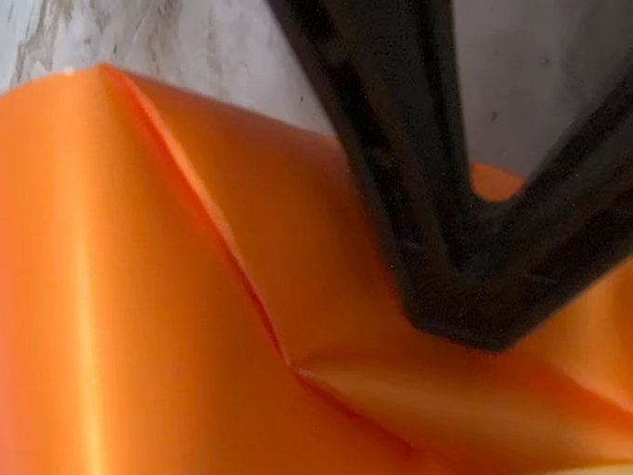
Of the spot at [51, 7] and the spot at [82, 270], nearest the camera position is the spot at [82, 270].
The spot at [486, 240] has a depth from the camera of 8.4 cm.
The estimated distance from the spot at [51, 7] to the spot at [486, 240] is 20.2 cm.
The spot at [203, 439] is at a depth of 6.7 cm.
